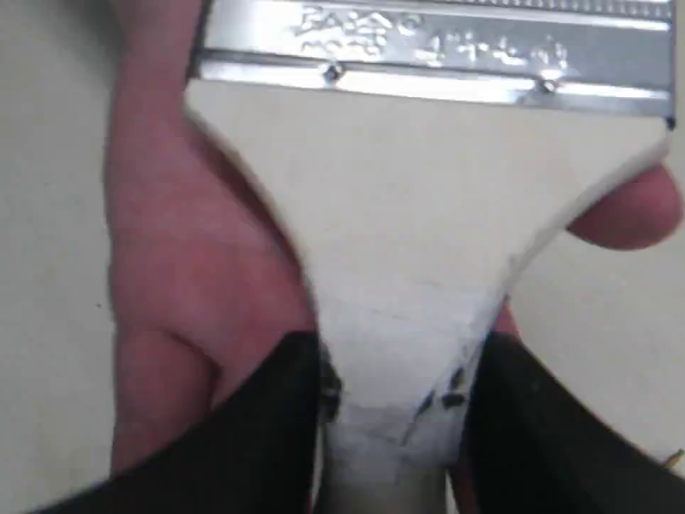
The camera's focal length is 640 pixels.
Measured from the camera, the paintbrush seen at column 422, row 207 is 100 mm away.
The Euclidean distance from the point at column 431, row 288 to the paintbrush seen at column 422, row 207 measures 13 mm.
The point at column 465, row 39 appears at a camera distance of 104 mm.
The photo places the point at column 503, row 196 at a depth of 98 mm.
